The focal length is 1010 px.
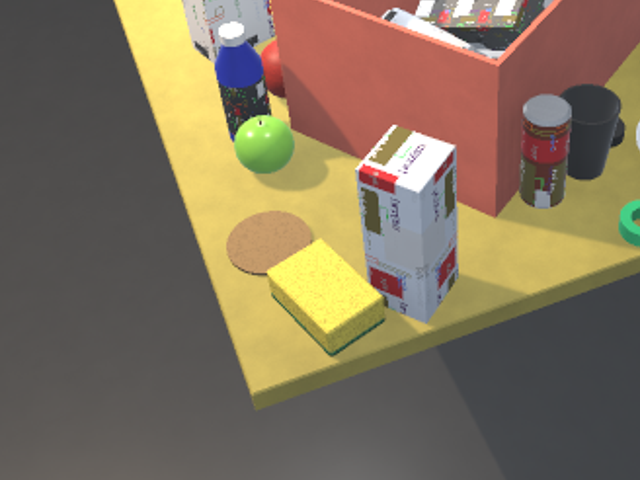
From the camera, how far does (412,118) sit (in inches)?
44.47

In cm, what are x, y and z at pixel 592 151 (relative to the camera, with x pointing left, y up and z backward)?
(-31.2, 10.1, -113.5)

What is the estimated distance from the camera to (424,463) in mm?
1835

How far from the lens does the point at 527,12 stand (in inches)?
46.57

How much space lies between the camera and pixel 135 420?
1.974 m

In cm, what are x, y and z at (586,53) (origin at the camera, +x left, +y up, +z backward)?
(-32.0, 22.4, -118.8)

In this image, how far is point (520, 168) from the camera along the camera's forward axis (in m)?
1.156

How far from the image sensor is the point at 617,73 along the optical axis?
51.43 inches

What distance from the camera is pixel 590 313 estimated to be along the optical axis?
6.612 feet

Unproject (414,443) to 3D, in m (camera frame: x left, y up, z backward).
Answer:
(-0.174, -0.371, -1.865)

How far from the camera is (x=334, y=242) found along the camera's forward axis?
1.154 metres

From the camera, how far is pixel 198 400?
78.21 inches
